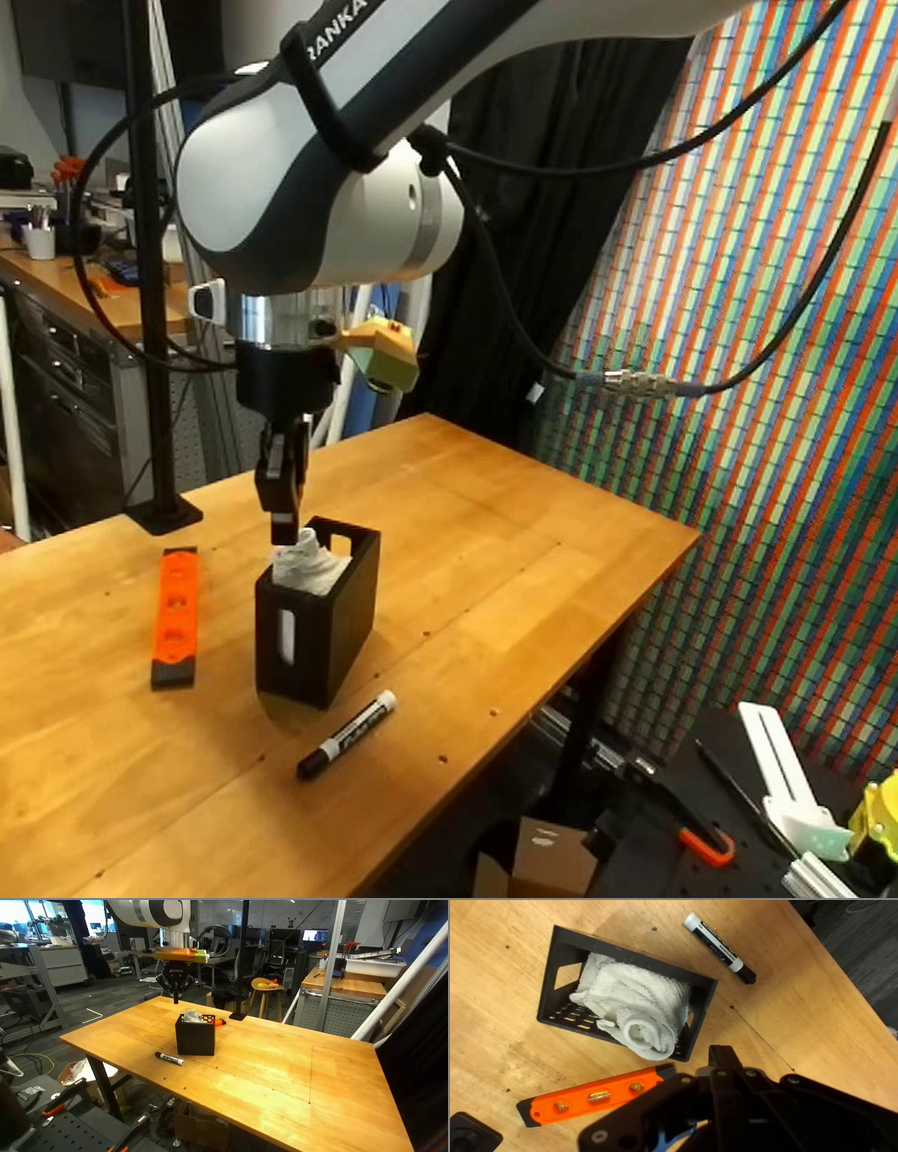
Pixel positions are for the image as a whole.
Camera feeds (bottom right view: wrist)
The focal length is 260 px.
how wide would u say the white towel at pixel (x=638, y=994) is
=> about 6.2 cm
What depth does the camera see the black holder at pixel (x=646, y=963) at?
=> about 20.3 cm
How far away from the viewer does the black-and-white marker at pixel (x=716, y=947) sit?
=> about 31.7 cm
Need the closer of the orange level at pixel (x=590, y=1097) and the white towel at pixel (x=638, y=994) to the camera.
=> the white towel
